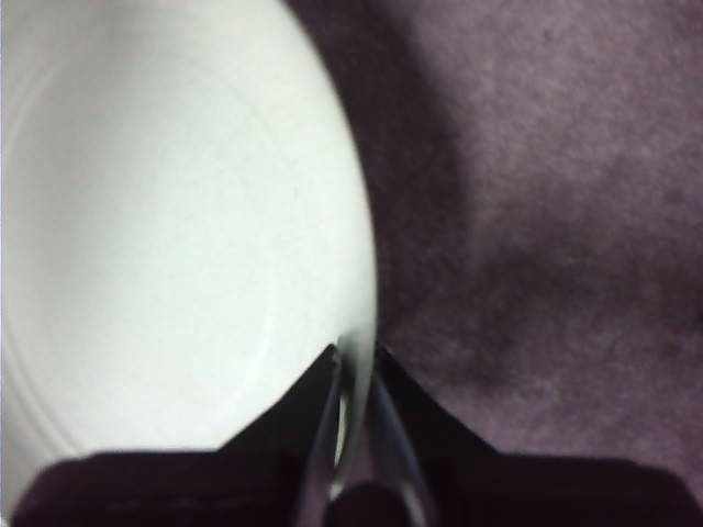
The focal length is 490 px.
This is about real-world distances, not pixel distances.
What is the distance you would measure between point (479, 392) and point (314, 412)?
0.047 meters

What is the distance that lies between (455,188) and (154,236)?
0.091m

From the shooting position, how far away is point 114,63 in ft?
0.477

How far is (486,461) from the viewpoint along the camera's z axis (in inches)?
2.57

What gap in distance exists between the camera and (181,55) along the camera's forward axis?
0.138m

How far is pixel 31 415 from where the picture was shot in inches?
6.96

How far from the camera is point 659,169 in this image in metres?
0.107

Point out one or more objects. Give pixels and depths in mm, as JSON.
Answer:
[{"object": "pale green plate", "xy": [166, 220], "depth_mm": 148}]

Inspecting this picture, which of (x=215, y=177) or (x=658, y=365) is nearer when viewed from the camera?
(x=658, y=365)

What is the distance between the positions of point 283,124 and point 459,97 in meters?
0.046

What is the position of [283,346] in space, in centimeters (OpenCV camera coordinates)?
(-2.2, 2.4, 14.1)

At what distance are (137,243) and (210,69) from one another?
0.186ft

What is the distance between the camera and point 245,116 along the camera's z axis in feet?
0.443

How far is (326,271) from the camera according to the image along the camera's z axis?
134 millimetres

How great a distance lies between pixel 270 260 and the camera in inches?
5.45

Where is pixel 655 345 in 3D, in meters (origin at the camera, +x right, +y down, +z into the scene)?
(0.065, 0.018, 0.110)

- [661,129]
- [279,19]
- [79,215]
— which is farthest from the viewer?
[79,215]

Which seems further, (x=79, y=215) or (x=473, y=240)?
(x=79, y=215)
